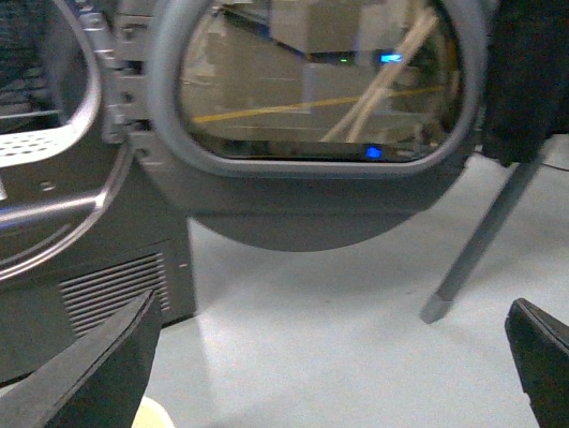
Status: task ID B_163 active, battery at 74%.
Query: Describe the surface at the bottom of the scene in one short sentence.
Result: It is a smooth, plain, pale grey surface.
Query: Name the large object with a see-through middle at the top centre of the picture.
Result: An open machine door with a window
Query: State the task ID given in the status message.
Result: B_163
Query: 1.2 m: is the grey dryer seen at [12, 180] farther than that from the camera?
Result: No.
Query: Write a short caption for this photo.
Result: Grey machine with its round door open
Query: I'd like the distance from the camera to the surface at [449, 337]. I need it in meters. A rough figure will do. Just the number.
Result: 0.82
